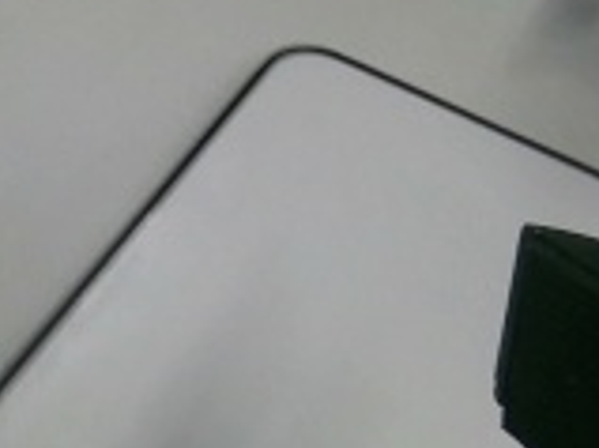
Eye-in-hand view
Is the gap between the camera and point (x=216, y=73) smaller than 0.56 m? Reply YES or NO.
YES

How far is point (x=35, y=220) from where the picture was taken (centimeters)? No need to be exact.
21 cm

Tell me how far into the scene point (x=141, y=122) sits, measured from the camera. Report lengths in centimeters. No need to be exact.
24 cm

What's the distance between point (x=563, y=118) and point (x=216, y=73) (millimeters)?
115 mm

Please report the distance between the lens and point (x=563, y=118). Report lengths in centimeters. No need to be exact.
29 cm

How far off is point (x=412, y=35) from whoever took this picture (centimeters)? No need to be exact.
30 cm

